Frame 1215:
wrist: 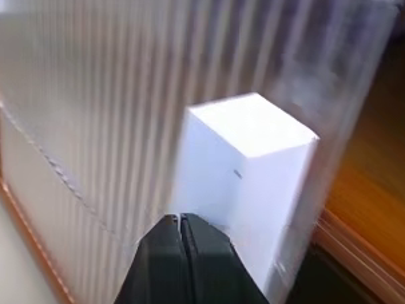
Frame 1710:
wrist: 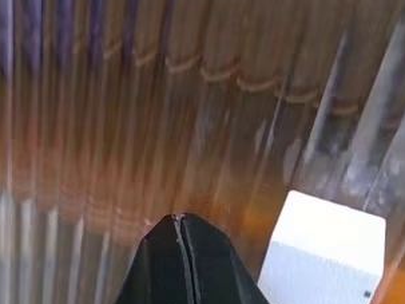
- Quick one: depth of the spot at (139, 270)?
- 3.4 in.
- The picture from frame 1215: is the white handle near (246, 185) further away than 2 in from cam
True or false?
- True.
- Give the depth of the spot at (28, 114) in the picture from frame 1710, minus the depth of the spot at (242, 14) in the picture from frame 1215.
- 1.2 in.
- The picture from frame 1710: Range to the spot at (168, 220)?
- 4.0 in.
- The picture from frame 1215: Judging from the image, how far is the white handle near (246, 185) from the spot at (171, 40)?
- 2.2 in.
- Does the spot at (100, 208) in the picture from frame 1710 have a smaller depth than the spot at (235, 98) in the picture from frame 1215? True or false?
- False.
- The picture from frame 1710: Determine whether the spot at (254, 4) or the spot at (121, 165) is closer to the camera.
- The spot at (254, 4).
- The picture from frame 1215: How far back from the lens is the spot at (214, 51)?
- 4.8 in.
